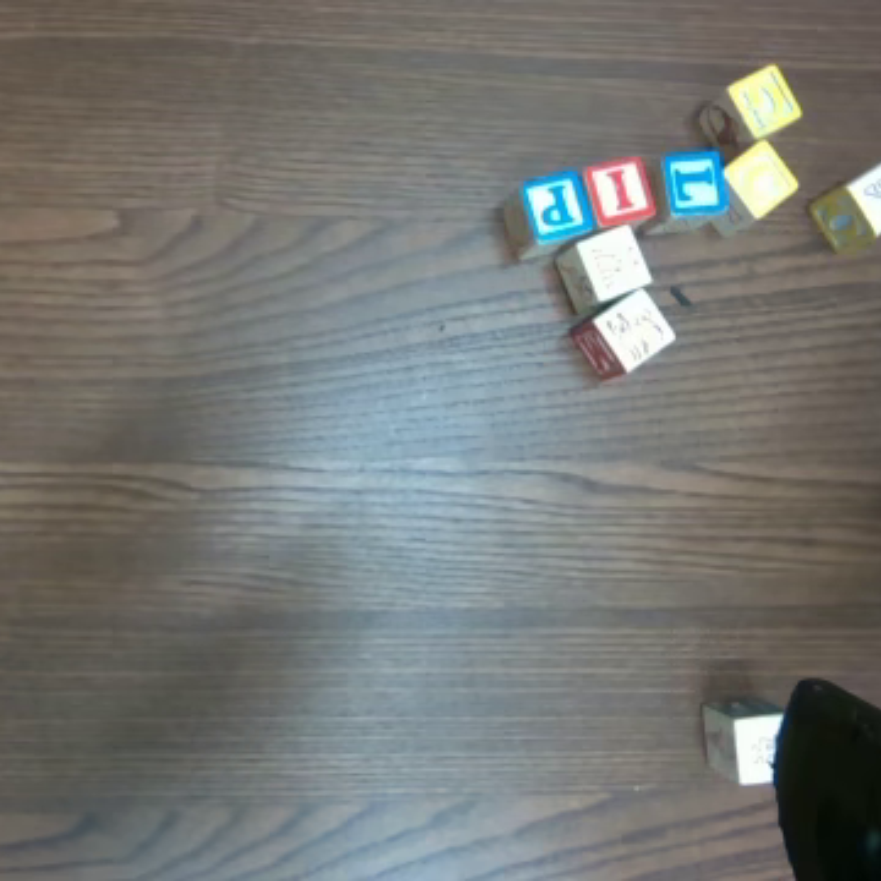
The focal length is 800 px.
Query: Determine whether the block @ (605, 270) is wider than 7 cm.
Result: No.
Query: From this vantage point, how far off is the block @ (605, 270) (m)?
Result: 0.376
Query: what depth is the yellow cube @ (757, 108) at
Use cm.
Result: 38.9
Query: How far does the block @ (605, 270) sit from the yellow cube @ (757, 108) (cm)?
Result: 11.6
